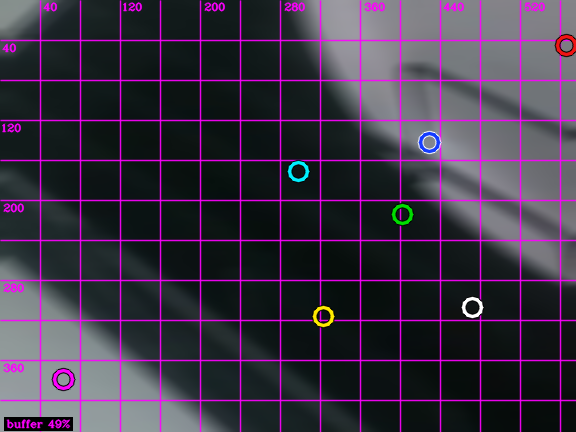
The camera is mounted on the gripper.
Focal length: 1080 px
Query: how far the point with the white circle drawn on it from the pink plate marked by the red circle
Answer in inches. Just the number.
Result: 4.2
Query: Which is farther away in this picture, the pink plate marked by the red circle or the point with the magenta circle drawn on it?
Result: point with the magenta circle drawn on it
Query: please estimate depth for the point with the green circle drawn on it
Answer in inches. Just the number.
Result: 16.2
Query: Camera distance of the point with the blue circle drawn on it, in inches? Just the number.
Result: 15.4
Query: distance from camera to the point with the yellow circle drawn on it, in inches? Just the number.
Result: 15.5
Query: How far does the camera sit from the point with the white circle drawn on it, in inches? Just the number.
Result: 14.9
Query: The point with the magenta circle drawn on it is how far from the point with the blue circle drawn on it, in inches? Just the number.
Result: 6.8
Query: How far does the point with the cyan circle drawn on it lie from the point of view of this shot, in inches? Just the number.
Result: 17.0
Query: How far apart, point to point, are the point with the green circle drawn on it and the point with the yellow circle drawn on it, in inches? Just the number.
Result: 2.0
